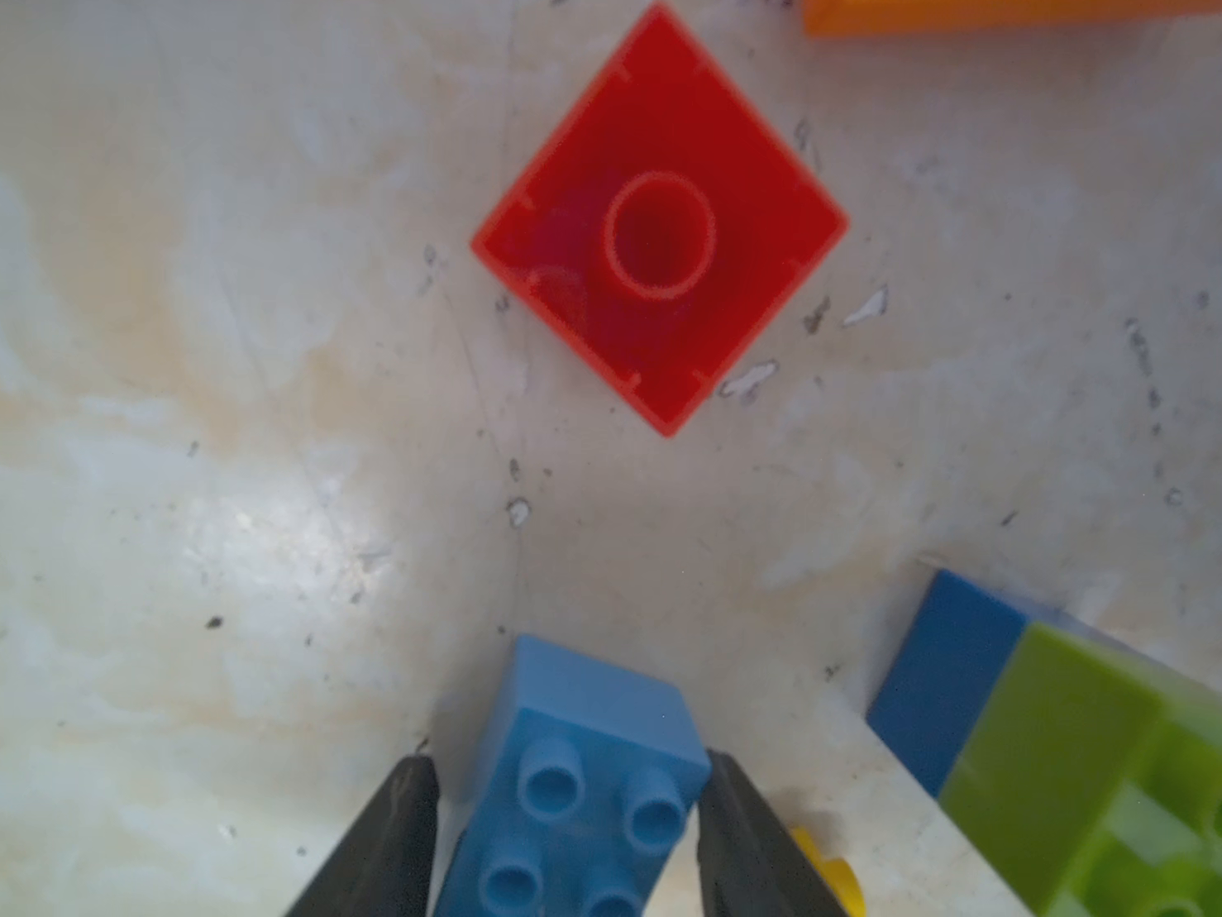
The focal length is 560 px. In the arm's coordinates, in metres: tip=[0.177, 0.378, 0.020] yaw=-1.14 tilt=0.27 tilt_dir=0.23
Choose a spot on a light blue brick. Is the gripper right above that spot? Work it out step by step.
Light blue brick: pixel (587, 785)
Spot straight below the gripper: (573, 768)
Offset right in the image ≈ 0.002 m
Offset up in the image ≈ 0.008 m (measured in the arm's xy plane; from this camera angle, the point appears below the landing spot)
Image right, in the arm's axes = (cos(yaw), sin(yaw)) = (cos(-1.14), sin(-1.14)) = (0.418, -0.909)
Image up, in the arm's axes = (-sin(yaw), cos(yaw)) = (0.909, 0.418)
Move = offset right * image right + offset up * image up = 0.002 * (0.418, -0.909) + 0.008 * (0.909, 0.418) = (0.008, 0.002) m
Target = tip + move = (0.177, 0.378) + (0.008, 0.002) = (0.185, 0.380) m
Distance to move = sqrt(0.008^2 + 0.002^2) = 0.008 m
Lined up (within 0.02 m)? 0.008 < 0.02, so yes
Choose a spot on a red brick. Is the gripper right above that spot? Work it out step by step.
Red brick: pixel (661, 227)
Spot straight below the gripper: (573, 768)
Offset right in the image ≈ 0.011 m
Offset up in the image ≈ 0.081 m
Image right, in the arm's axes = (cos(yaw), sin(yaw)) = (cos(-1.14), sin(-1.14)) = (0.418, -0.909)
Image up, in the arm's axes = (-sin(yaw), cos(yaw)) = (0.909, 0.418)
Move = offset right * image right + offset up * image up = 0.011 * (0.418, -0.909) + 0.081 * (0.909, 0.418) = (0.078, 0.024) m
Target = tip + move = (0.177, 0.378) + (0.078, 0.024) = (0.255, 0.402) m
Distance to move = sqrt(0.078^2 + 0.024^2) = 0.082 m
Lined up (within 0.02 m)? 0.082 >= 0.02, so no
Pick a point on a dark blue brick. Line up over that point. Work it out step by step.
Dark blue brick: pixel (939, 674)
Spot straight below the gripper: (573, 768)
Offset right in the image ≈ 0.063 m
Offset up in the image ≈ 0.015 m
Image right, in the arm's axes = (cos(yaw), sin(yaw)) = (cos(-1.14), sin(-1.14)) = (0.418, -0.909)
Image up, in the arm's axes = (-sin(yaw), cos(yaw)) = (0.909, 0.418)
Move = offset right * image right + offset up * image up = 0.063 * (0.418, -0.909) + 0.015 * (0.909, 0.418) = (0.040, -0.051) m
Target = tip + move = (0.177, 0.378) + (0.040, -0.051) = (0.217, 0.327) m
Distance to move = sqrt(0.040^2 + (-0.051)^2) = 0.065 m
Lined up already (within 0.02 m)? 0.065 >= 0.02, so no
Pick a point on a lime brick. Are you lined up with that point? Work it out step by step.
Lime brick: pixel (1059, 742)
Spot straight below the gripper: (573, 768)
Offset right in the image ≈ 0.068 m
Offset up in the image ≈ 0.016 m
Image right, in the arm's axes = (cos(yaw), sin(yaw)) = (cos(-1.14), sin(-1.14)) = (0.418, -0.909)
Image up, in the arm's axes = (-sin(yaw), cos(yaw)) = (0.909, 0.418)
Move = offset right * image right + offset up * image up = 0.068 * (0.418, -0.909) + 0.016 * (0.909, 0.418) = (0.043, -0.055) m
Target = tip + move = (0.177, 0.378) + (0.043, -0.055) = (0.220, 0.323) m
Distance to move = sqrt(0.043^2 + (-0.055)^2) = 0.070 m
Lined up (within 0.02 m)? 0.070 >= 0.02, so no
